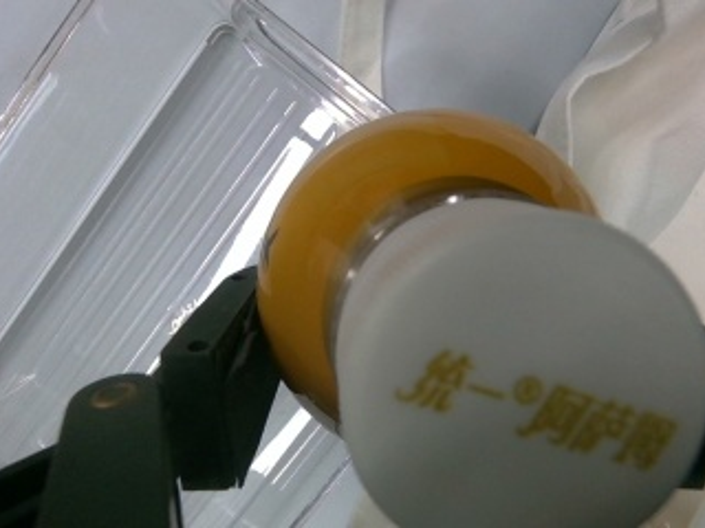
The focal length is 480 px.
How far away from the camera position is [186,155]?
0.230 m

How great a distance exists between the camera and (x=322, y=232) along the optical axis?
0.076 metres

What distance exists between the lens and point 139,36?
0.222 meters

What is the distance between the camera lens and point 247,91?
0.225 m

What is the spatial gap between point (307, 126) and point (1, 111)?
0.141 meters

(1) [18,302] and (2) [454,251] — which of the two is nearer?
(2) [454,251]

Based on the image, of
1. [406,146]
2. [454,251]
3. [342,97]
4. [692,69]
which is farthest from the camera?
[342,97]

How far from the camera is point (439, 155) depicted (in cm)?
7.5

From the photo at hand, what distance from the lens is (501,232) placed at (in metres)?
0.049

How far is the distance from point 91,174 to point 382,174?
205 mm

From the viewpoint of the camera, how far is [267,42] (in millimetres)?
221

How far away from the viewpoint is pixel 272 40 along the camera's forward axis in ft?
0.724

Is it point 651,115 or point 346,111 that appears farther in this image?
point 346,111

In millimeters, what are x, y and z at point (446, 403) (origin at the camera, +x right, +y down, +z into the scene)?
(10, 15, 50)

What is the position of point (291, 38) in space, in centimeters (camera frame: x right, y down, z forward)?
(-2.7, -10.3, 22.0)

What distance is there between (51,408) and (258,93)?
19.1cm

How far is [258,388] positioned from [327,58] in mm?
178
